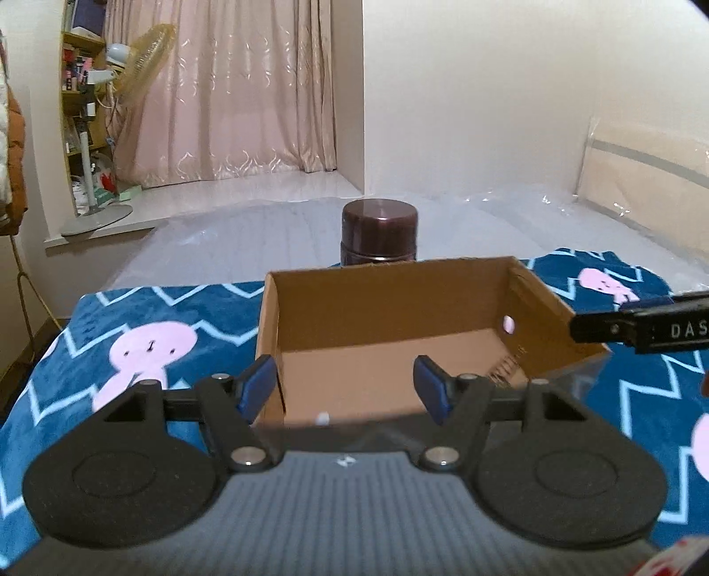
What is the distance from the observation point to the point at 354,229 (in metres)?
0.440

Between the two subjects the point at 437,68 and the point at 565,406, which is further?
the point at 437,68

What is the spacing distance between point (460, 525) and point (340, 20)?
1752 millimetres

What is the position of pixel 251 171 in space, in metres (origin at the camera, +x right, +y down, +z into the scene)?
(-0.556, -0.643, 1.815)

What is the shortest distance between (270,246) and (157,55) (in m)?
1.126

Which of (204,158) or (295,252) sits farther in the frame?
(204,158)

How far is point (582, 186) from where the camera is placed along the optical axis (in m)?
1.395

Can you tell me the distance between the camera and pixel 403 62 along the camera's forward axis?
3.454ft

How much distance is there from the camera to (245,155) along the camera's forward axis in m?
1.769

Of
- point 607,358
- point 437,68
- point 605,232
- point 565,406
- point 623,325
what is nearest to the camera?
point 565,406

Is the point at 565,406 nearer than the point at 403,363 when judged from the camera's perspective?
Yes

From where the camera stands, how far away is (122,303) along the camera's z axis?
541mm

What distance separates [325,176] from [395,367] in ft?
4.721

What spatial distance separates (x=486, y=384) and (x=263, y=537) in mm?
79

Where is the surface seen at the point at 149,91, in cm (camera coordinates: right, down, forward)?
(-116.5, -112.1, 146.4)

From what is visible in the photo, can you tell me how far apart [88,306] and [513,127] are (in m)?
1.649

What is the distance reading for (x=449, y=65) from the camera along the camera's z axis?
1.079m

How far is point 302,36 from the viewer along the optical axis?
1.462 m

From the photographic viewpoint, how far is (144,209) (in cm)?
130.4

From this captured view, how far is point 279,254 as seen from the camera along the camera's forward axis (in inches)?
29.29

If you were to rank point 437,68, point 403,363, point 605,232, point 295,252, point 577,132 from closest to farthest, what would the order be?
point 403,363
point 295,252
point 605,232
point 437,68
point 577,132

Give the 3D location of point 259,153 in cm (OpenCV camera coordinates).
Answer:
(-51.0, -74.1, 178.2)

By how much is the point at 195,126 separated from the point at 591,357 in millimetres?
2037
